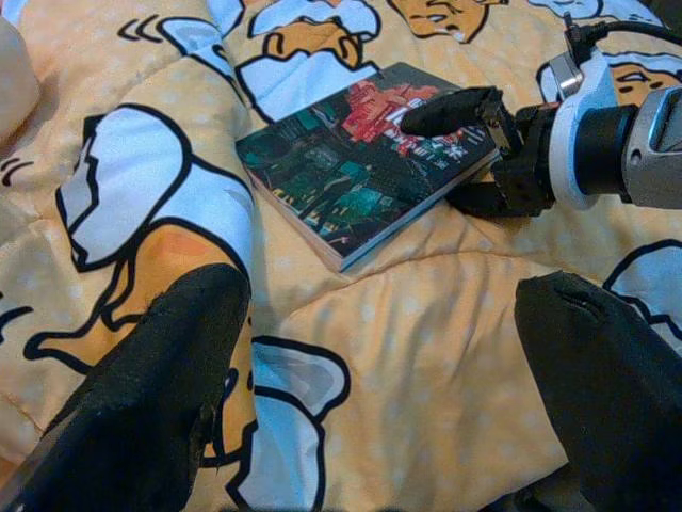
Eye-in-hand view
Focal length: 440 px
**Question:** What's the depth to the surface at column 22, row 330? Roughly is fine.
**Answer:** 0.24 meters

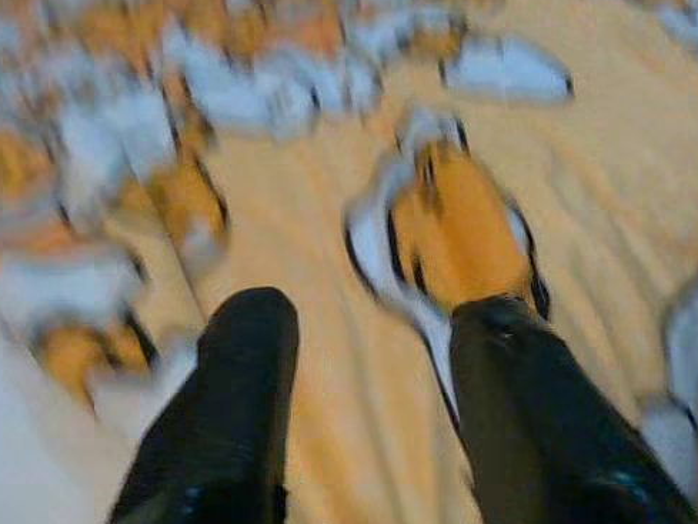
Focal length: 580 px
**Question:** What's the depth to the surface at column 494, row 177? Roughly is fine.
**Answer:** 0.40 meters

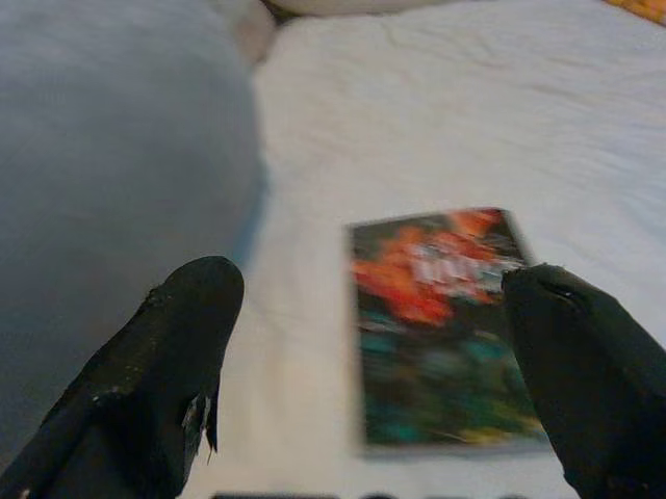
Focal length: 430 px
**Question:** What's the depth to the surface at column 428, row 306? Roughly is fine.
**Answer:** 0.32 meters

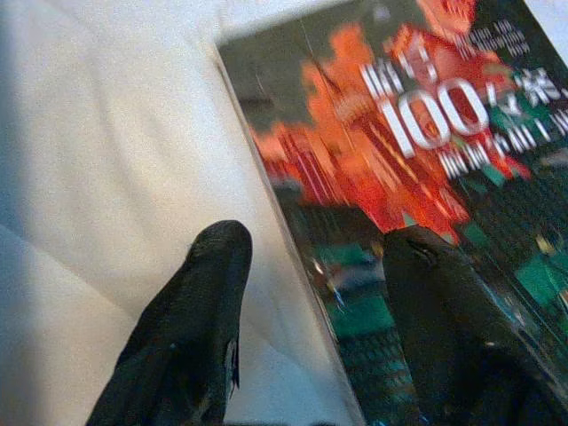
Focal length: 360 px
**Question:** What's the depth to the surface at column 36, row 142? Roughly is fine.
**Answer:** 0.16 meters

